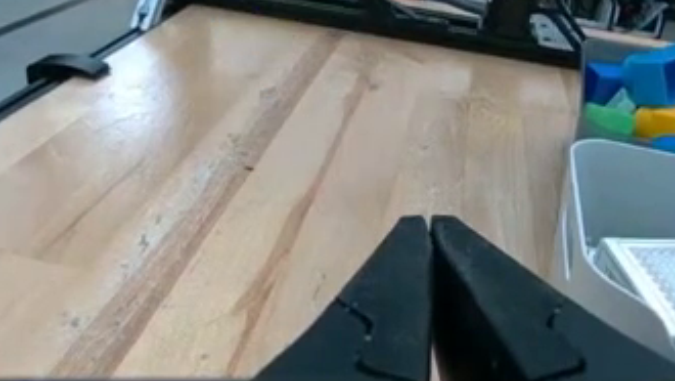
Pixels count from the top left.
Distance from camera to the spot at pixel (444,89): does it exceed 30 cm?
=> Yep.
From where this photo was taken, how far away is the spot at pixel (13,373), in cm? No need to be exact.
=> 29 cm.
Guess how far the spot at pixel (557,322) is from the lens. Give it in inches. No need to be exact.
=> 3 in.
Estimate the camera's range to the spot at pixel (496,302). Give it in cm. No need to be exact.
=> 7 cm.
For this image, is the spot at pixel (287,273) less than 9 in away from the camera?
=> Nope.
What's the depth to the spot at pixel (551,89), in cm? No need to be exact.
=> 65 cm.
